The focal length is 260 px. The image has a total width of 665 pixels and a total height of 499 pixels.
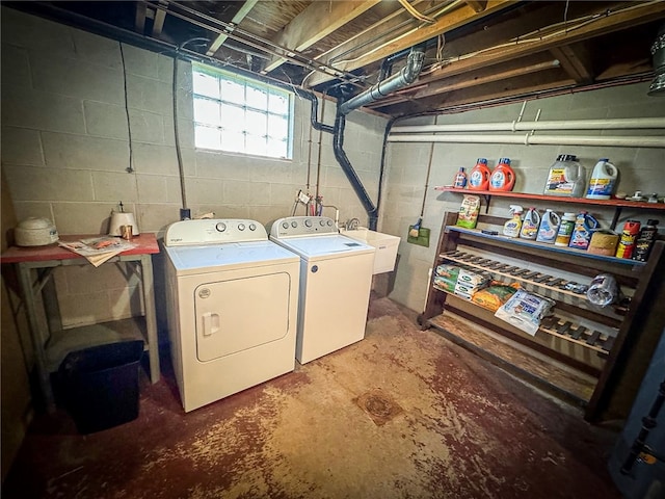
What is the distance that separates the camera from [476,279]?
2.35 metres

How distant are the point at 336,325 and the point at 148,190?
1789mm

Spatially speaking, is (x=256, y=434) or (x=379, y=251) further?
(x=379, y=251)

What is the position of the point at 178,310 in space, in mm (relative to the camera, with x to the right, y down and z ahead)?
(-849, 335, 1428)

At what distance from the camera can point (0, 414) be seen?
1169 mm

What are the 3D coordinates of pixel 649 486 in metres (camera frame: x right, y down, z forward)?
(1.49, 1.11, 1.22)

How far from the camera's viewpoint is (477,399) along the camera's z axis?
1871mm

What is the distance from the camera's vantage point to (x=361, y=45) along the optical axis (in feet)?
5.54

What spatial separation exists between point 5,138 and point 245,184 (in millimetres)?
1384

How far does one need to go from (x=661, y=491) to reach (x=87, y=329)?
3304 millimetres

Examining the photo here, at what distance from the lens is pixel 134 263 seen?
6.38 feet

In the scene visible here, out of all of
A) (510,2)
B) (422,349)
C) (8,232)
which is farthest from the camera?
(422,349)

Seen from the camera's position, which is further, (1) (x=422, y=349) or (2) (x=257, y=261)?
(1) (x=422, y=349)

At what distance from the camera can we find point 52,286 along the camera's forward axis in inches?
68.8

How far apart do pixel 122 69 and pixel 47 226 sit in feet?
3.64

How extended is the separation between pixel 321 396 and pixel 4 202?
2186 millimetres

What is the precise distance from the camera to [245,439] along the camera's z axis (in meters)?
1.47

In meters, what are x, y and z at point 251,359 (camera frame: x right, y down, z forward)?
(-0.54, 0.74, 1.74)

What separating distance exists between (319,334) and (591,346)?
1.87 metres

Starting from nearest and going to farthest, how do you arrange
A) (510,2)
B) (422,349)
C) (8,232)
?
(510,2), (8,232), (422,349)

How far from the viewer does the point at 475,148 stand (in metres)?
2.52

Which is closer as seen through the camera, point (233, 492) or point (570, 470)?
point (233, 492)

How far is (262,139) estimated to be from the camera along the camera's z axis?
2406mm
